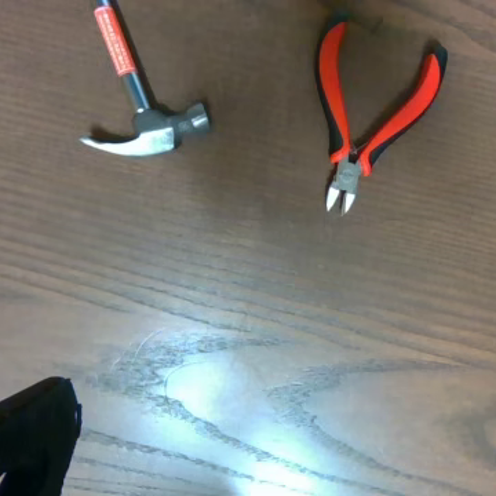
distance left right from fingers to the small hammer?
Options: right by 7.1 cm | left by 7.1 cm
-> left by 7.1 cm
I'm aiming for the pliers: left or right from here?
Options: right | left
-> right
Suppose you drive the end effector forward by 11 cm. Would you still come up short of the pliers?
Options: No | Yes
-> Yes
